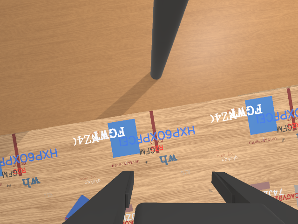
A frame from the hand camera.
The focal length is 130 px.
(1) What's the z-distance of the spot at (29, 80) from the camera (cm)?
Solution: I'd estimate 105.3 cm.
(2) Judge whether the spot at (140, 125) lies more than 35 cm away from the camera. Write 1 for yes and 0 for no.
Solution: 0
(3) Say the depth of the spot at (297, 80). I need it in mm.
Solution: I'd estimate 1057 mm.
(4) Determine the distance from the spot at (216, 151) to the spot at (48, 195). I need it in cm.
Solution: ~31.1 cm
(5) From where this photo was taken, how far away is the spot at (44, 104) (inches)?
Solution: 41.5 in.
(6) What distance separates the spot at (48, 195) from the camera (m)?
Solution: It's roughly 0.242 m from the lens.
